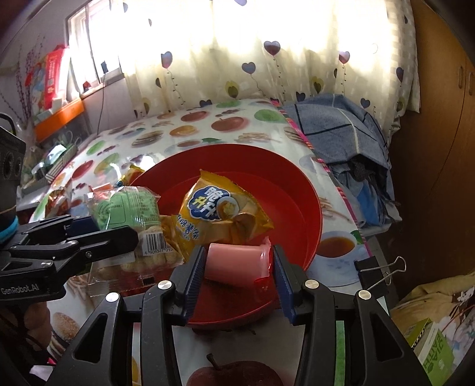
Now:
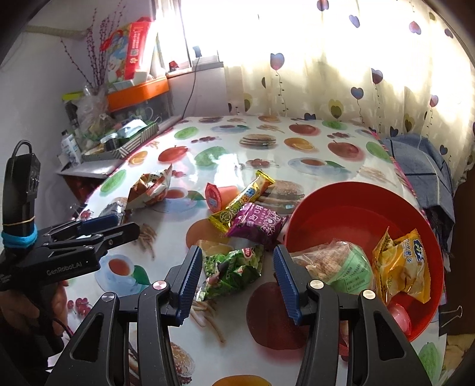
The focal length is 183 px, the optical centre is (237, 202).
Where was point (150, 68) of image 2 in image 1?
[66, 93]
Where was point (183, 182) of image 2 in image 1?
[84, 191]
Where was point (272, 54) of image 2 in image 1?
[161, 54]
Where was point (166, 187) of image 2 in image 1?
[68, 198]
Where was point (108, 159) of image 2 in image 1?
[40, 188]
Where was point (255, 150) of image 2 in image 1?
[142, 147]
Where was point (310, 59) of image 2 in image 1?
[198, 49]
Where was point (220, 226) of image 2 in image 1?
hidden
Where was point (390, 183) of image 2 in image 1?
[274, 142]
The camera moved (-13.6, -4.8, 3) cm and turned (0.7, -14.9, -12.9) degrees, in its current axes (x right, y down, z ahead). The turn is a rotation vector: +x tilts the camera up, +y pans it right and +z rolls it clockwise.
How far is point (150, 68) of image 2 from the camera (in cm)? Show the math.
Match in image 1: (66, 93)
Lens distortion: too large to triangulate
Depth ≈ 59.1 cm
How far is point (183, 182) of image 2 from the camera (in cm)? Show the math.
Match in image 1: (84, 191)
Lens distortion: too large to triangulate
Depth ≈ 35.1 cm
